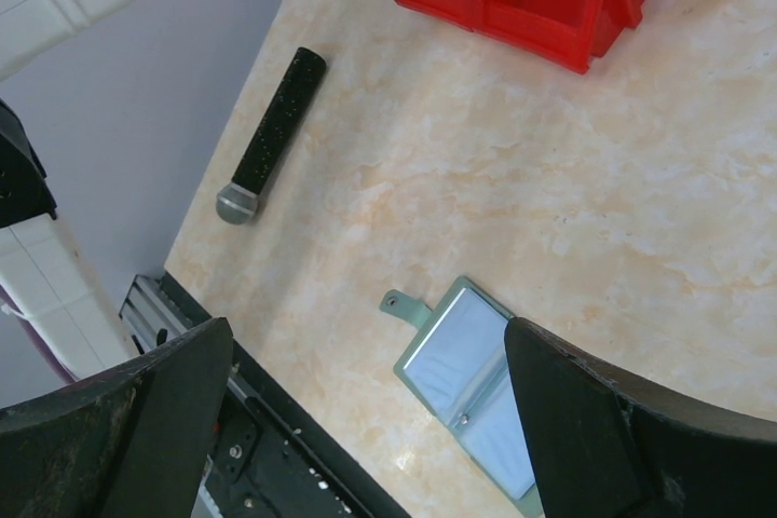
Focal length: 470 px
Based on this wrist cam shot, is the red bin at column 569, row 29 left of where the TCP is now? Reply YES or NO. NO
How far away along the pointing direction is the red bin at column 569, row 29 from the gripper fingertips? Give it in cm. 27.0 centimeters
